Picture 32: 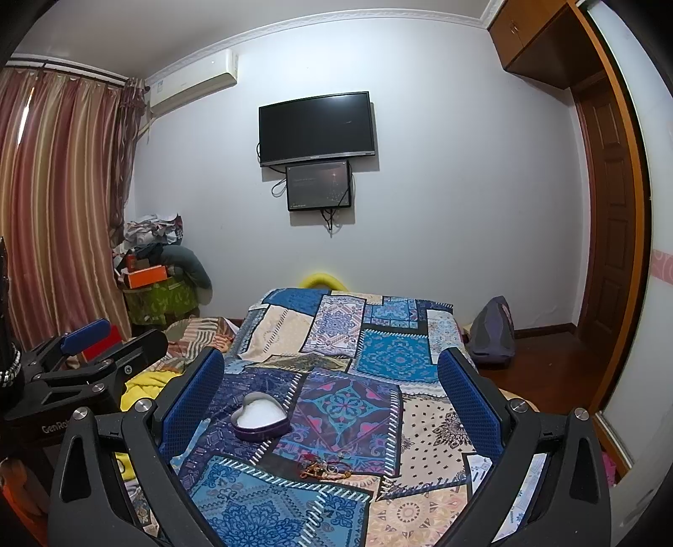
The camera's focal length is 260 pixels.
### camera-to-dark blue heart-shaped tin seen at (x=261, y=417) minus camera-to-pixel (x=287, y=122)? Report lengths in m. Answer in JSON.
{"value_m": -1.01}

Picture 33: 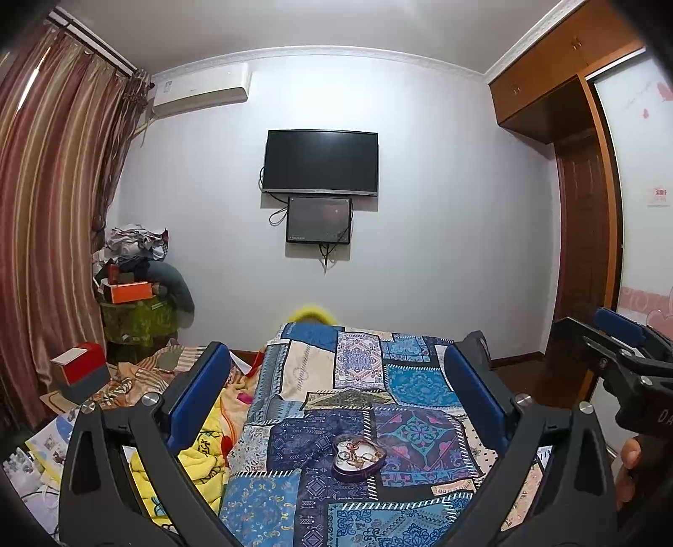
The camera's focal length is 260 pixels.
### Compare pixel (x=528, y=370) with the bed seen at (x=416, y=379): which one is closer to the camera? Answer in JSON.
{"value": "bed seen at (x=416, y=379)"}

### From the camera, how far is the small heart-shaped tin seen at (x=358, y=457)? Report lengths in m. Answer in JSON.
{"value_m": 0.36}

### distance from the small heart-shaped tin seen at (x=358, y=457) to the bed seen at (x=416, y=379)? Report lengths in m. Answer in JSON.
{"value_m": 0.49}

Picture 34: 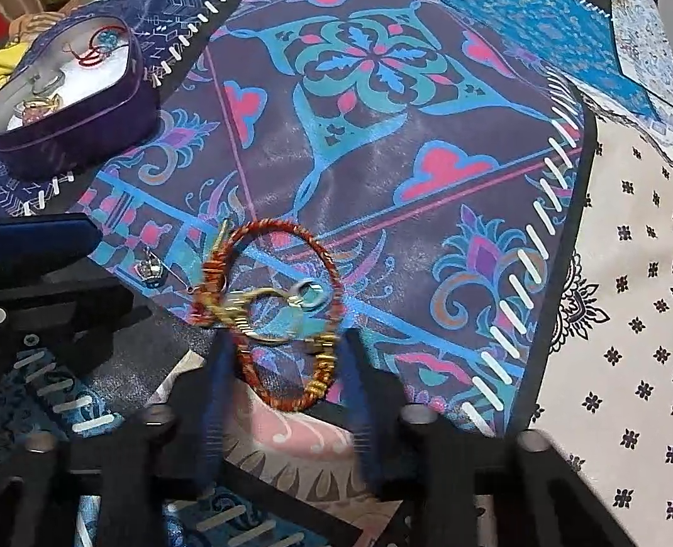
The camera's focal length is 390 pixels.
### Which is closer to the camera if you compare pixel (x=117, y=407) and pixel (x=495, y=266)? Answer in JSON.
{"value": "pixel (x=117, y=407)"}

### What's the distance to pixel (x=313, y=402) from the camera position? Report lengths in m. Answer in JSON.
{"value_m": 0.11}

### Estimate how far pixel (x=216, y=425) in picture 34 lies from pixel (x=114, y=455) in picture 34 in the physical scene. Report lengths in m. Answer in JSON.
{"value_m": 0.03}

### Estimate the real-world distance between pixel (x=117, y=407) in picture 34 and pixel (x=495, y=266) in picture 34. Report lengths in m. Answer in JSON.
{"value_m": 0.13}

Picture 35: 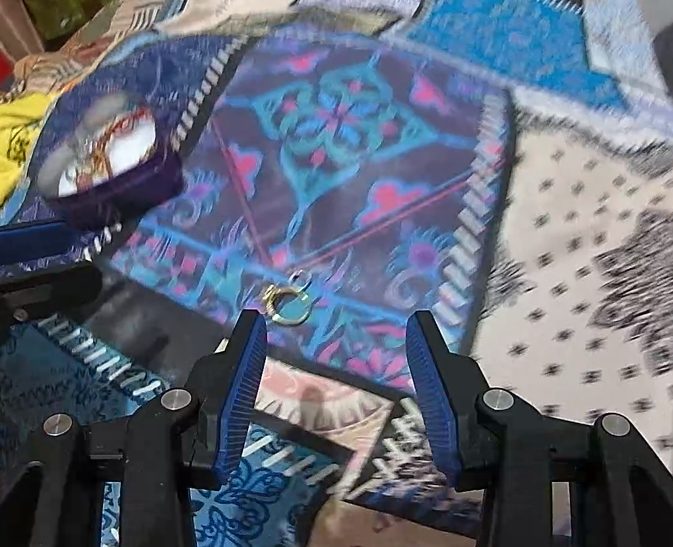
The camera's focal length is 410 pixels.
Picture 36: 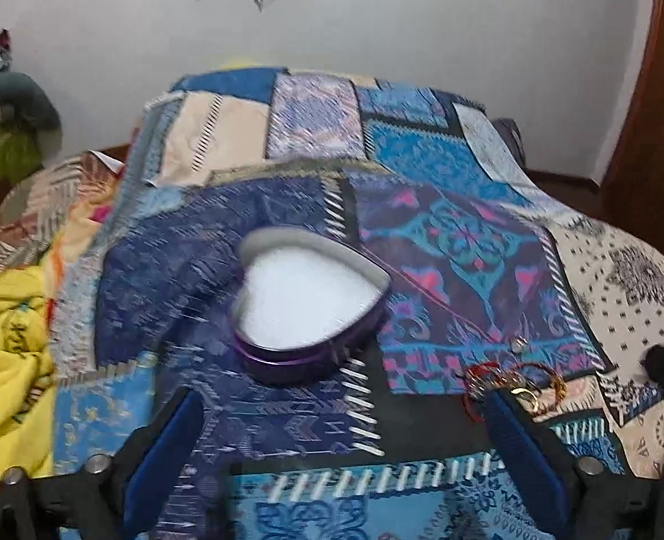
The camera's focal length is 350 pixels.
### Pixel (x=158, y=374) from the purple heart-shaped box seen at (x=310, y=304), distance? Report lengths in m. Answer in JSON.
{"value_m": 0.10}

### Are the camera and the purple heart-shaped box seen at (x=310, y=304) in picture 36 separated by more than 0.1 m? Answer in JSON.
{"value": true}

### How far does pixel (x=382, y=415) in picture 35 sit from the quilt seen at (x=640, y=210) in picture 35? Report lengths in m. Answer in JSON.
{"value_m": 0.17}

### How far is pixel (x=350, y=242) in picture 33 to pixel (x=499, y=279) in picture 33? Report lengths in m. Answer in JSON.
{"value_m": 1.17}

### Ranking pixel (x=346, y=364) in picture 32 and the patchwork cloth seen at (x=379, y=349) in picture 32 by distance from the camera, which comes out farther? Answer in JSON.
{"value": "patchwork cloth seen at (x=379, y=349) in picture 32"}

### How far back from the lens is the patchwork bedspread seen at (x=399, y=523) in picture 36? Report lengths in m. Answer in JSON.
{"value_m": 0.12}

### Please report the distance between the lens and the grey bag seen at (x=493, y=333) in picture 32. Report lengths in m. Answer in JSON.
{"value_m": 1.31}

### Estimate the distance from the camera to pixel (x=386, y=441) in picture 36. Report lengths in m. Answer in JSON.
{"value_m": 0.16}

